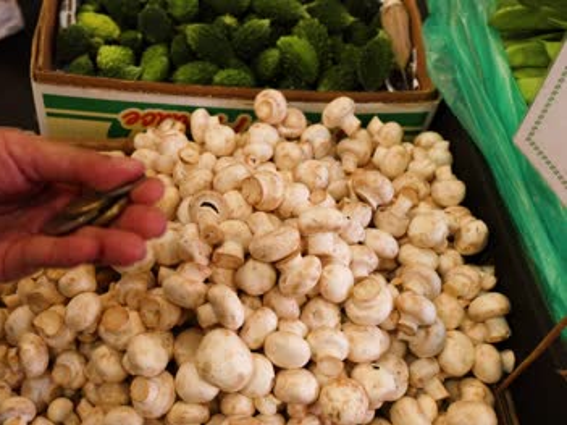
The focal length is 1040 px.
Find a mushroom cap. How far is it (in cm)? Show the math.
Pixel: (225, 361)
Edge pixels: (207, 333), (243, 387)
Size in the image = sqrt((243 - 207)^2 + (387 - 333)^2) = 65 px
Actual size: about 4.1 cm
Depth = focal length * actual size / size in the image = 1040 * 4.1 / 65 = 65.6 cm
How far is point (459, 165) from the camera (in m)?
0.842
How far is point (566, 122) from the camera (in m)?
0.633
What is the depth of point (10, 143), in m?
0.673
